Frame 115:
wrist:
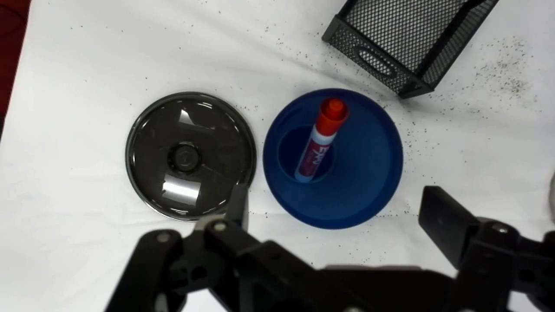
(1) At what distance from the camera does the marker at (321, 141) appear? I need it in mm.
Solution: About 218 mm.
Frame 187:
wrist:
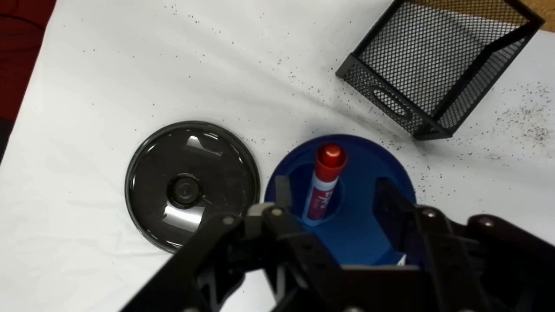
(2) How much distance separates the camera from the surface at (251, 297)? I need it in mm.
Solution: Close to 290 mm.
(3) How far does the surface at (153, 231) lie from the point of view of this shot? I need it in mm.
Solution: Estimated at 285 mm.
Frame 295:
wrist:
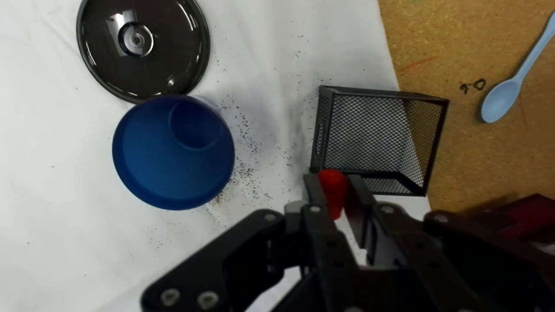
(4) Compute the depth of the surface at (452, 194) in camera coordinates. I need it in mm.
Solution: Around 401 mm.
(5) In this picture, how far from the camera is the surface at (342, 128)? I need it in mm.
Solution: 355 mm.
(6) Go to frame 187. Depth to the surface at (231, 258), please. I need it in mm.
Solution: Maybe 113 mm.
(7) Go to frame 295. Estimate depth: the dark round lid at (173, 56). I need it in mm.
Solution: Roughly 310 mm.
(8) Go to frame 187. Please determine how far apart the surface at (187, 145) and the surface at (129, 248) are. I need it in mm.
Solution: Looks like 109 mm.
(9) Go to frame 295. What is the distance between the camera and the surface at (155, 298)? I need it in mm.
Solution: 81 mm or so.
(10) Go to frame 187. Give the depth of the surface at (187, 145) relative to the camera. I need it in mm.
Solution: I'd say 284 mm.
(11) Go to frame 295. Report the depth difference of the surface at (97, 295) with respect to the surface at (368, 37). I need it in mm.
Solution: Roughly 71 mm farther from the camera.
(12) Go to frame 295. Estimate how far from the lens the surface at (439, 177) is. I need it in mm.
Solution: 391 mm.
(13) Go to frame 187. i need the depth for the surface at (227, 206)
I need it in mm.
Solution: 286 mm or so.
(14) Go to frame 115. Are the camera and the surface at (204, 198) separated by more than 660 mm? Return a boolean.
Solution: False
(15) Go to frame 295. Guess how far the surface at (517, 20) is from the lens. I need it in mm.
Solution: The camera is 338 mm from the surface at (517, 20).
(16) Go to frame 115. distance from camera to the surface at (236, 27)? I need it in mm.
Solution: Close to 295 mm.
